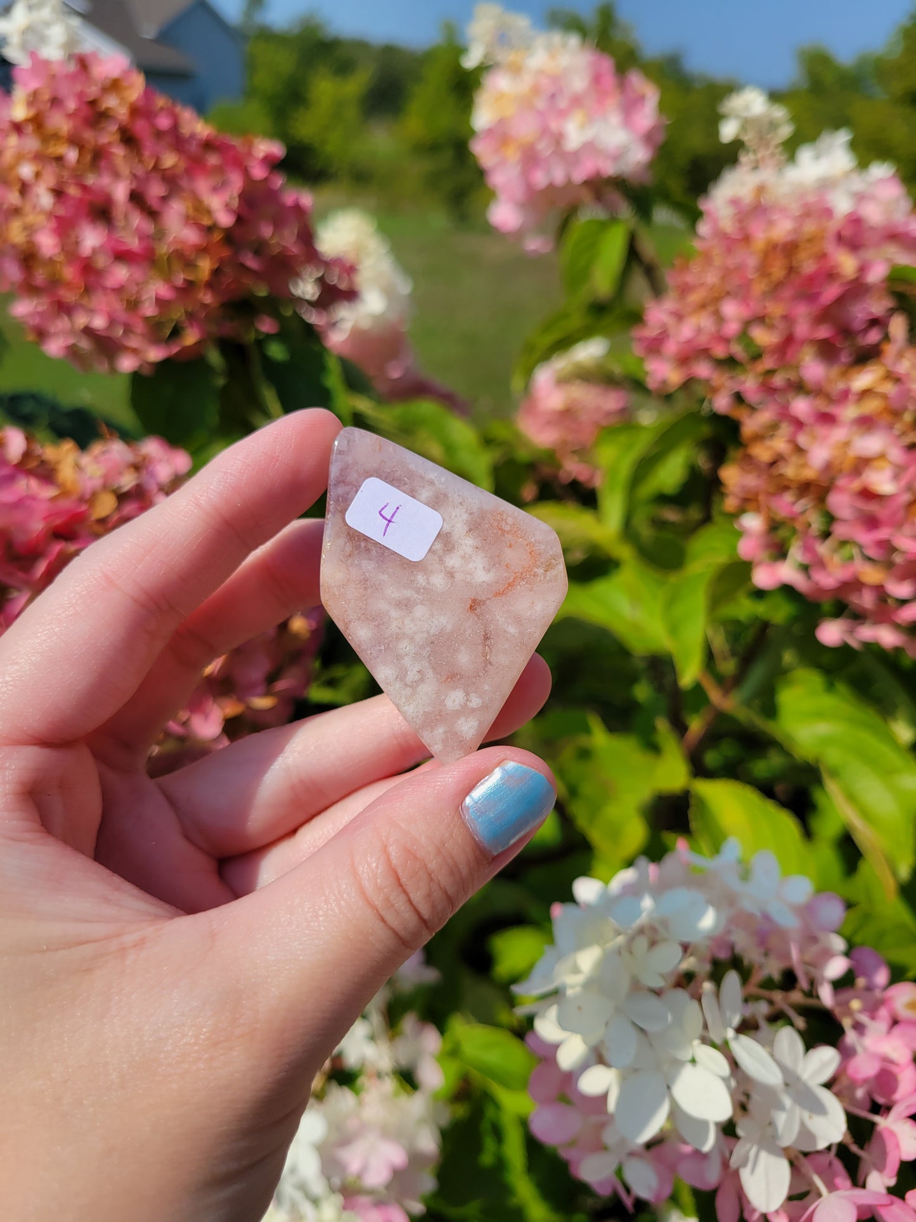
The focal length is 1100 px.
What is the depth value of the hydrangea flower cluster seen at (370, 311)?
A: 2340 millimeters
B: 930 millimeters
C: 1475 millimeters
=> B
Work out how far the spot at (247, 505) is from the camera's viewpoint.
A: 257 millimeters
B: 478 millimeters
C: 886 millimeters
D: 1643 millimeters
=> B
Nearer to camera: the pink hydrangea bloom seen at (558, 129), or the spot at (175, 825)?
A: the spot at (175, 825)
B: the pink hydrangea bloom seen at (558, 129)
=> A
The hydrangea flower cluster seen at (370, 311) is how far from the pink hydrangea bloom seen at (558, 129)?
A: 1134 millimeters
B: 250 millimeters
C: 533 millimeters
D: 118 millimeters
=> B
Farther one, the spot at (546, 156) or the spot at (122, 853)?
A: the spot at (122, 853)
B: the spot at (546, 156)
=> B
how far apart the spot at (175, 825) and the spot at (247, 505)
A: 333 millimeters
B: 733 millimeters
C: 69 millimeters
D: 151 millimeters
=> D
